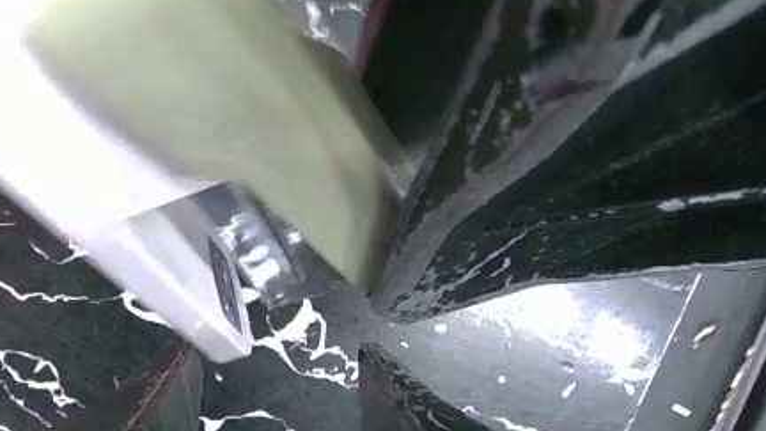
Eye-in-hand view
The horizontal offset in the image from the tool tip to the stapler seen at (77, 20) is 0.018 m left.
